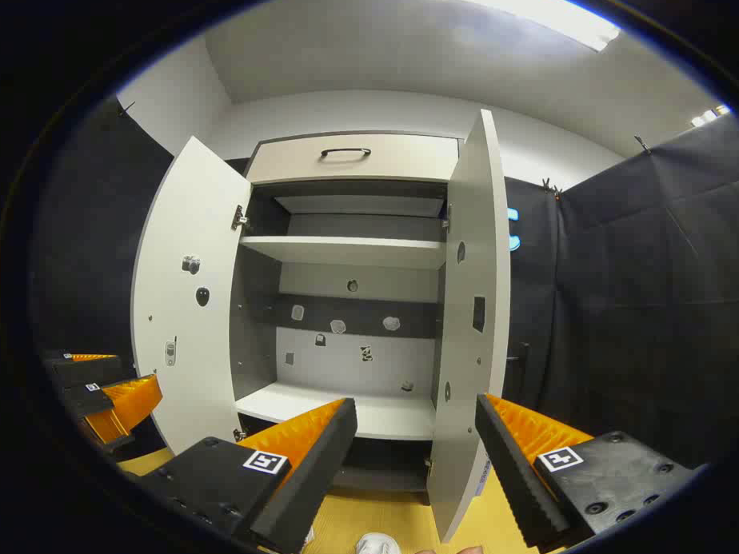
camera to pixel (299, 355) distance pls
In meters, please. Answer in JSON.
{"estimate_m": 0.755}

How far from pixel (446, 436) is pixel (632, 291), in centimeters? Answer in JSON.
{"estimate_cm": 83.9}

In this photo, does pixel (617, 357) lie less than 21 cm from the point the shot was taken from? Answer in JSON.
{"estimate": false}

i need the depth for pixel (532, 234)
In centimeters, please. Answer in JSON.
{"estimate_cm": 100.0}

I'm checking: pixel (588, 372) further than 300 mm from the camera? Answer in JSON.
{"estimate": true}

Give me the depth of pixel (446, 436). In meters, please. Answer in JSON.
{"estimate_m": 0.318}

